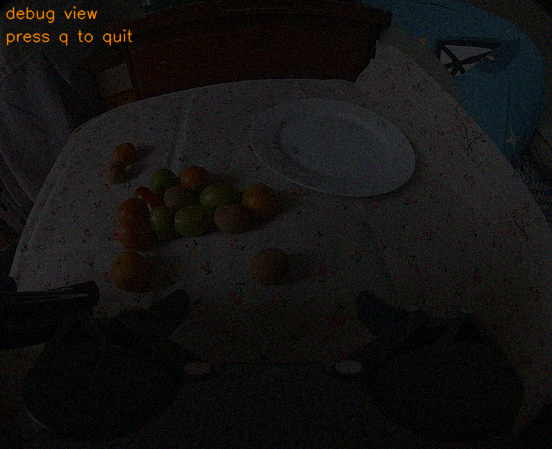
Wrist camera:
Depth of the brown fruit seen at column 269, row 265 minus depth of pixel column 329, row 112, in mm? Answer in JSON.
{"estimate_mm": -157}

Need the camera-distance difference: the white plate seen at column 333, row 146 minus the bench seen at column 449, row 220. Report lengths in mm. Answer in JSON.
{"estimate_mm": 68}

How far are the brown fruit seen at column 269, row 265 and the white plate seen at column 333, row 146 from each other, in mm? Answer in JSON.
{"estimate_mm": 188}

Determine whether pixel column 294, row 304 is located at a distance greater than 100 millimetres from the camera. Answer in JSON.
{"estimate": true}

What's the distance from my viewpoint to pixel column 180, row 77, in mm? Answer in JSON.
{"estimate_mm": 386}

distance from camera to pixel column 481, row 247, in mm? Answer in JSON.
{"estimate_mm": 210}

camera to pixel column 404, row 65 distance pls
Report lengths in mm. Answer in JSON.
{"estimate_mm": 301}

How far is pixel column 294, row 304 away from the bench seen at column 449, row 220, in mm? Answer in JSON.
{"estimate_mm": 191}

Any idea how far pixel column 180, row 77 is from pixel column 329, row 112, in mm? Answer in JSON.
{"estimate_mm": 275}

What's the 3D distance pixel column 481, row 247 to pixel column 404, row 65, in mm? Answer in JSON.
{"estimate_mm": 293}

